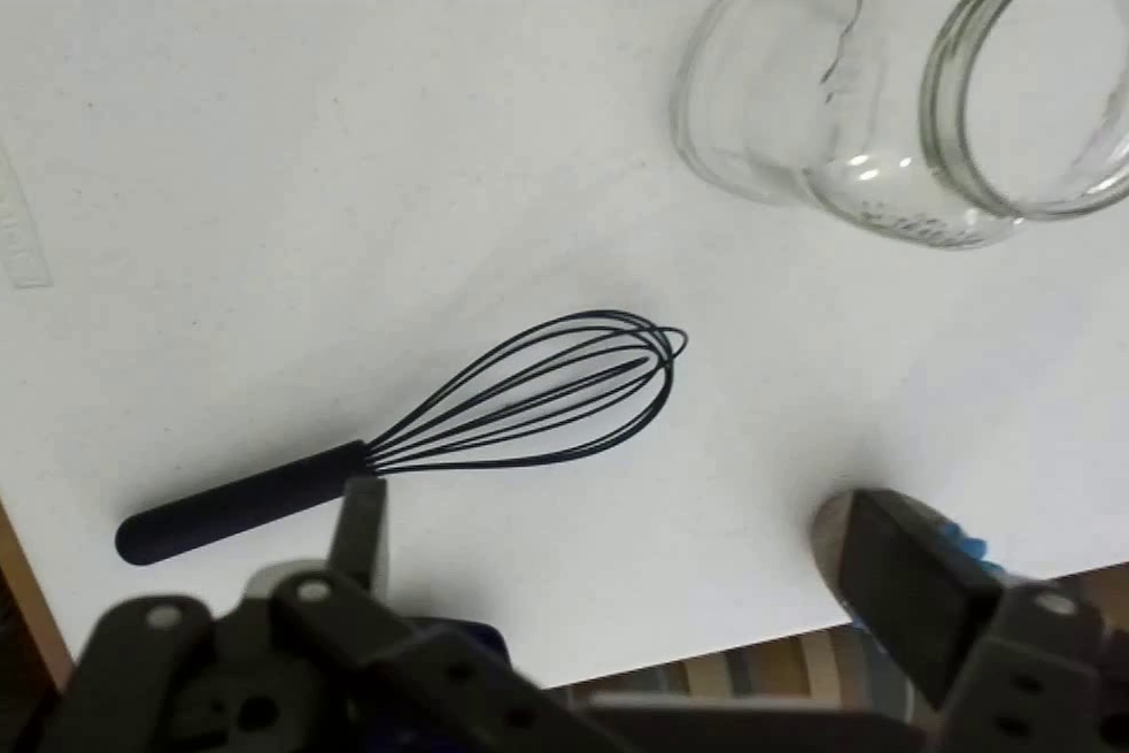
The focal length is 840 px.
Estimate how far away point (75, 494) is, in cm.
39.0
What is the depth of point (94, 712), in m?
0.089
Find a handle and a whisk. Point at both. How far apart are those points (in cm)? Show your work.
Handle: pixel (261, 498), depth ≈ 37.8 cm
Whisk: pixel (572, 381), depth ≈ 38.5 cm
Gap across the image ≈ 15.0 cm
Depth gap = 38.5 - 37.8 = 0.7 cm
Distance = √(gap across the image² + depth gap²) = √(15.0² + 0.7²) = 15.0 cm
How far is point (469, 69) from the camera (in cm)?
33.6
